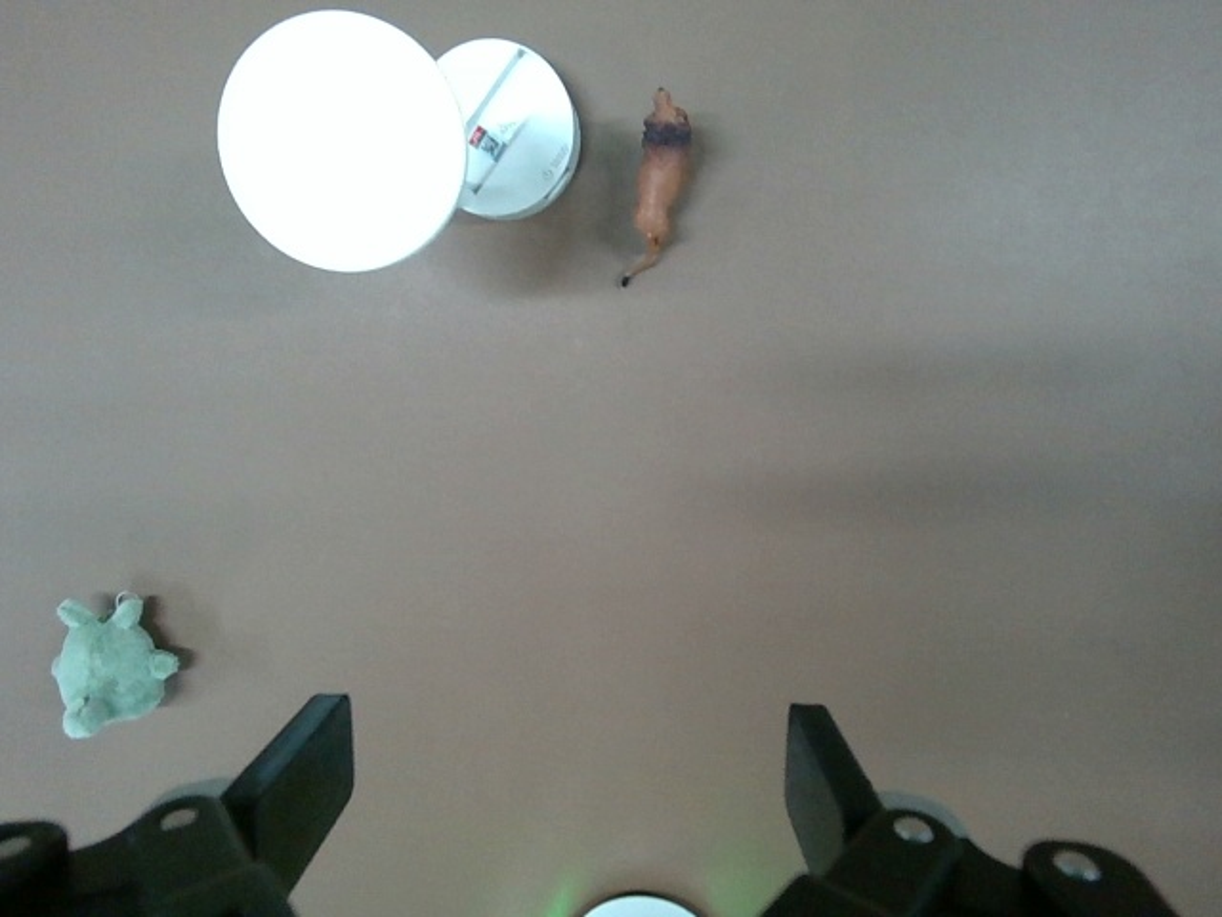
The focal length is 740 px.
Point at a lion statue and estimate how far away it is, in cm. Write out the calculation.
Position in the image: (659, 176)
Endpoints: (651, 266), (672, 101)
Apparent size = √((672 - 651)² + (266 - 101)²) = 166 px
Physical size ≈ 11.6 cm
Depth = focal length · physical size / apparent size = 740 · 11.6 / 166 = 51.7 cm
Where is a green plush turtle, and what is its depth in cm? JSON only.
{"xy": [105, 665], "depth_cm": 63.0}
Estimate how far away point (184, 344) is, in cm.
60.6
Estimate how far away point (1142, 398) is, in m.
0.566
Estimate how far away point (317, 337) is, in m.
0.598
